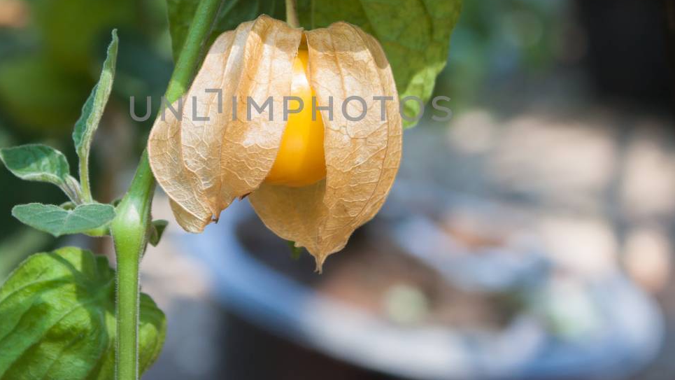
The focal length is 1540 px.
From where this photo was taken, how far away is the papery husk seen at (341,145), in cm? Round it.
~25 cm
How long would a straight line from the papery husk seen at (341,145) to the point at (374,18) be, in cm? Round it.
~4 cm
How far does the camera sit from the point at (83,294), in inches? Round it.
~10 in
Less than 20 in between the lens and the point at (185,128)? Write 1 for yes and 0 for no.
1
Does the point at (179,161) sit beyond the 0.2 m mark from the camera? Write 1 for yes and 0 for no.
1
